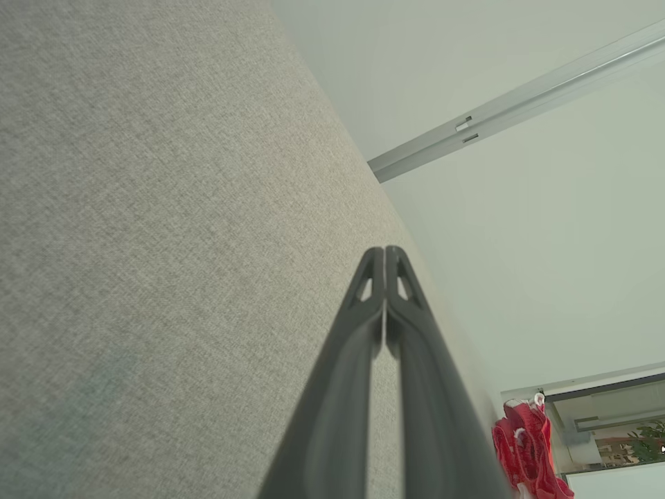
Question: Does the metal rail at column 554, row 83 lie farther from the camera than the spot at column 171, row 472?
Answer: Yes

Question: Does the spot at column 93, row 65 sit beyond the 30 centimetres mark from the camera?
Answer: No

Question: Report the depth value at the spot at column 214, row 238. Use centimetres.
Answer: About 19.2 centimetres

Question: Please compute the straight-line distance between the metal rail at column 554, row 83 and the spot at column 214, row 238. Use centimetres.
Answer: About 71.3 centimetres

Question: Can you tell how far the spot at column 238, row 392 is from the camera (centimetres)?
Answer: About 17.8 centimetres

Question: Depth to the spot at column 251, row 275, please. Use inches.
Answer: About 8.0 inches

